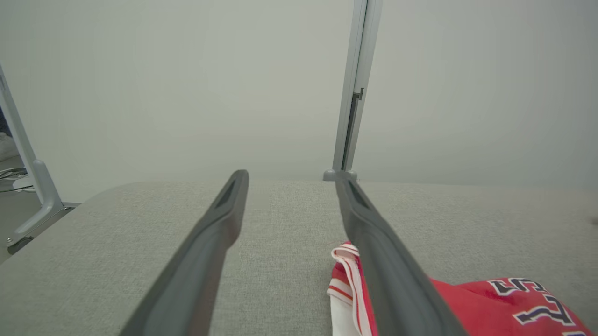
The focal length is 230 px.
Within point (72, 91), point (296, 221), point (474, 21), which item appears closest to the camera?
point (296, 221)

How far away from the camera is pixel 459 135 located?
70.3 cm

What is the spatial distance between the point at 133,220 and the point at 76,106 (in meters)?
0.629

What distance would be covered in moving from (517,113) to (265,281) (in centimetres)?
86.9

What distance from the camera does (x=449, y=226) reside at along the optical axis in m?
0.316

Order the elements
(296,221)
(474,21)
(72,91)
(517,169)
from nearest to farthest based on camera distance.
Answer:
1. (296,221)
2. (474,21)
3. (72,91)
4. (517,169)

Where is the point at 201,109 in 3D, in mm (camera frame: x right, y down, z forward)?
(-283, -151, 678)

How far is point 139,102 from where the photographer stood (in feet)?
2.208

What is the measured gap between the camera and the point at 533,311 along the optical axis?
168mm

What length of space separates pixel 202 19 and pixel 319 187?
1.704 feet

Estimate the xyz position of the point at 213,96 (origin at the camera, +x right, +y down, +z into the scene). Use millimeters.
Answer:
(-243, -185, 661)

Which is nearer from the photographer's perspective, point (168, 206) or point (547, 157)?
point (168, 206)

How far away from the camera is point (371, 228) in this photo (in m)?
0.072

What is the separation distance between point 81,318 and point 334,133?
0.640 metres

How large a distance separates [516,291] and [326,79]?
575mm

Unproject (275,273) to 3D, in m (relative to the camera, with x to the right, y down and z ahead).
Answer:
(-0.023, 0.119, 0.239)

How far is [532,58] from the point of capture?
1.968ft

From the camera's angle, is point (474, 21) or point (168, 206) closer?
point (168, 206)

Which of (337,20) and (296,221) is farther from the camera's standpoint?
(337,20)

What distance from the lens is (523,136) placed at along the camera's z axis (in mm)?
701

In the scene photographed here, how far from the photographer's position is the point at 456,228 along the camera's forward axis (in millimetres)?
313

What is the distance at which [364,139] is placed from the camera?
2.360ft

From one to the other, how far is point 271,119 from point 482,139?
66.5 centimetres
